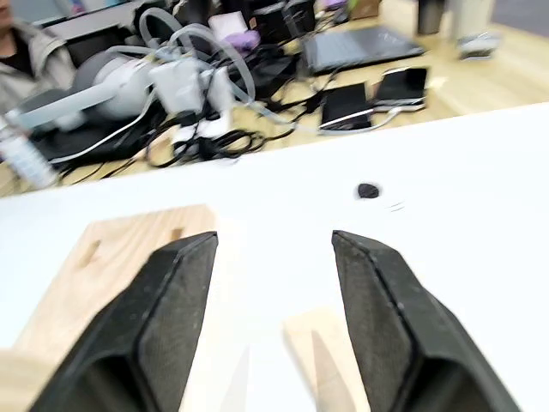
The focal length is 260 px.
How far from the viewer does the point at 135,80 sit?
0.486 meters

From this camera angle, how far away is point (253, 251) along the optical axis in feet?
0.819

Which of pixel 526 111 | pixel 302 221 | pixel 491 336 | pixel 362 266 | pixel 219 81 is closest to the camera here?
pixel 362 266

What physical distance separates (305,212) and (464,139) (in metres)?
0.214

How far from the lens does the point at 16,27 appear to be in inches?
32.47

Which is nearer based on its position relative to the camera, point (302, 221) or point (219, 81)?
point (302, 221)

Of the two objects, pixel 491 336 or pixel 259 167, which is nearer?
pixel 491 336

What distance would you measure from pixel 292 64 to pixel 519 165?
0.541 m

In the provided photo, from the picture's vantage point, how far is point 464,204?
0.241m

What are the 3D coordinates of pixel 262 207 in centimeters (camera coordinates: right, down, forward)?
(-1.3, -1.6, 29.2)

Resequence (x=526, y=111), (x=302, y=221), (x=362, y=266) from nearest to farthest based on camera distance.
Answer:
(x=362, y=266)
(x=302, y=221)
(x=526, y=111)

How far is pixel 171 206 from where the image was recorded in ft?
1.069

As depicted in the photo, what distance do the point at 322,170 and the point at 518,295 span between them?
21.1 centimetres

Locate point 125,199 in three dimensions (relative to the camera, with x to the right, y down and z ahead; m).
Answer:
(-0.204, -0.030, 0.358)

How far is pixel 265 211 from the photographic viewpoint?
287 mm

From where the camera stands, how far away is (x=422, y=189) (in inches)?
10.41

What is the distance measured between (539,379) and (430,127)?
0.968ft

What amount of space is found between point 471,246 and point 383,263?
0.192 metres

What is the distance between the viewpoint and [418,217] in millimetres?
240

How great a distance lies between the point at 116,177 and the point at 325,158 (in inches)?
13.22

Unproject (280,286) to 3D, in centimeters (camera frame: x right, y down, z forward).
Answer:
(0.5, 5.4, 21.7)

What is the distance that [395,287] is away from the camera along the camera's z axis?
0.061 meters

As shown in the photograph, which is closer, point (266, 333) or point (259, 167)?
point (266, 333)
